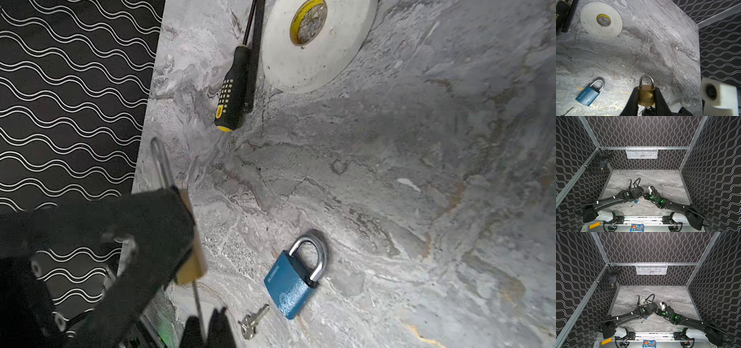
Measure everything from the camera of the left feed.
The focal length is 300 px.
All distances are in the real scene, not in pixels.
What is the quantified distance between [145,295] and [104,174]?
2.018 feet

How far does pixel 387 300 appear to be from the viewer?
0.216 metres

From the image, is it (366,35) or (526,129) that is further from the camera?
(366,35)

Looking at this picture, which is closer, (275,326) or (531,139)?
(531,139)

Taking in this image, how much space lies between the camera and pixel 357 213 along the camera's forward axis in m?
0.237

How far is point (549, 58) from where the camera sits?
0.597 feet

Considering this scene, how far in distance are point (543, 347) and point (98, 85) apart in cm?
67.9

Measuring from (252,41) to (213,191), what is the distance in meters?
0.172

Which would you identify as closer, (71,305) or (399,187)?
(399,187)

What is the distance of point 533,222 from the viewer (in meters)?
0.178

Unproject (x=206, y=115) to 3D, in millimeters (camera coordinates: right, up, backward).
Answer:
(-101, 77, -404)

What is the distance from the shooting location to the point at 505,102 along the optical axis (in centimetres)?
19.1

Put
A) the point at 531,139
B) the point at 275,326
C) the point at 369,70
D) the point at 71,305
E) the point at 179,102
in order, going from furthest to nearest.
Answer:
the point at 71,305
the point at 179,102
the point at 275,326
the point at 369,70
the point at 531,139

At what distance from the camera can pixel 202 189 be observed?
385 millimetres

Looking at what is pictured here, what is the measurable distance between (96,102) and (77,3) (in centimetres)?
19.0

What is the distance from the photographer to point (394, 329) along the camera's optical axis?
211 millimetres

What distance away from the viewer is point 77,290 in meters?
0.566

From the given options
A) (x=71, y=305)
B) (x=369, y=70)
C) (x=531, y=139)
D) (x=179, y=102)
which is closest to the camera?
(x=531, y=139)

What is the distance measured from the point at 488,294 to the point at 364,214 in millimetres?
73

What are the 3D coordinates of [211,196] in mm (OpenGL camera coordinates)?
(-86, -27, -370)

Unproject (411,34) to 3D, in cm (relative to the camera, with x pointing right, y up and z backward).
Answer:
(8.7, 9.0, -22.8)

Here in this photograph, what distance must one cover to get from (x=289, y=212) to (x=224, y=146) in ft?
0.424

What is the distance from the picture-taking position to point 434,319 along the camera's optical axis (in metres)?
0.198
